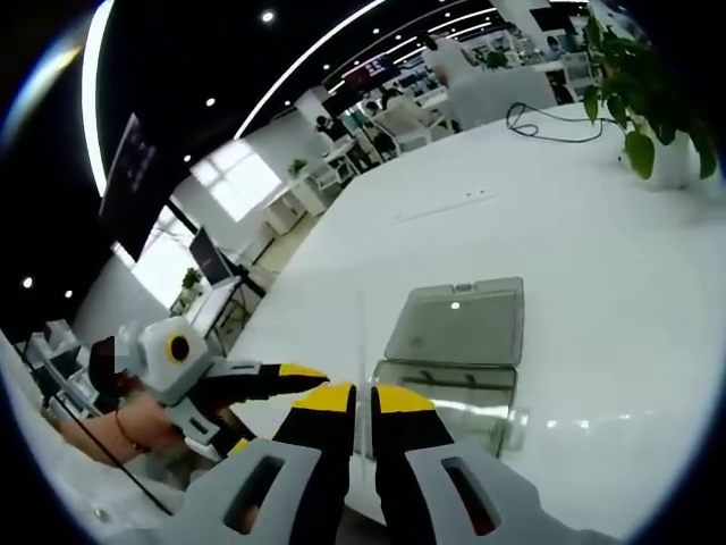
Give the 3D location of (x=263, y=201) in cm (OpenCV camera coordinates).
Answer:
(-220.7, -167.8, 477.9)

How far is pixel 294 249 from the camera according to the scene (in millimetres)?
3618

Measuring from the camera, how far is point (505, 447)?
0.129 m

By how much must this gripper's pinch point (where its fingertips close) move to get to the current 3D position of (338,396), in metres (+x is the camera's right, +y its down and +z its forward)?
(-0.015, -0.010, -0.031)

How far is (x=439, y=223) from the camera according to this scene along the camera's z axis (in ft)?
1.560

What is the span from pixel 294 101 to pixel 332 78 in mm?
1163

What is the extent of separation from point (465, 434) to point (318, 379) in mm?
160

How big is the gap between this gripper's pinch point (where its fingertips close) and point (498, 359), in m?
0.152

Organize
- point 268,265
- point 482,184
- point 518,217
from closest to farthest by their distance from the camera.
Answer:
point 518,217 → point 482,184 → point 268,265

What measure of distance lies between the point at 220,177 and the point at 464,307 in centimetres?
545.1

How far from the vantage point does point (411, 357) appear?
0.883ft

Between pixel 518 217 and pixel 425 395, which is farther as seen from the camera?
pixel 518 217

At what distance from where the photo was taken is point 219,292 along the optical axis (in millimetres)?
852

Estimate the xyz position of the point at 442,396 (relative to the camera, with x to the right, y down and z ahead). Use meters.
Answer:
(0.089, 0.134, 0.237)

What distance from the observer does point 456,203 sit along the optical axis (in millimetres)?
487

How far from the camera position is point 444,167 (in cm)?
66.0

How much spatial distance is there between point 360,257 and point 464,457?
1.752ft

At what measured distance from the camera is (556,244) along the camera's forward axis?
10.27 inches

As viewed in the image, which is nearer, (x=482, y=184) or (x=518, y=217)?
(x=518, y=217)

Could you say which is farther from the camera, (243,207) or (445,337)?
(243,207)

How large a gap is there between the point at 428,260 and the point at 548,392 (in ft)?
0.979

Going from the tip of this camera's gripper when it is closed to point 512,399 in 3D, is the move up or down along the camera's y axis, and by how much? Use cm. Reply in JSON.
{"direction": "down", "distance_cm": 4.0}

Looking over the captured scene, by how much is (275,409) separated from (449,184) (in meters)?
0.652

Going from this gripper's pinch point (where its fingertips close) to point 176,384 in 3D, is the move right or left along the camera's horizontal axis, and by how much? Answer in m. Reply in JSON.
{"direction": "left", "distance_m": 0.164}

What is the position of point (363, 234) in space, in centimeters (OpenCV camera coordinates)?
(-0.2, -11.9, 65.2)

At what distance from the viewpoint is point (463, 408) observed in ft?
0.699

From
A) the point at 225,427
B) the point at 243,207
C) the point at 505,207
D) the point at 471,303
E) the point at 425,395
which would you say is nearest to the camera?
the point at 225,427
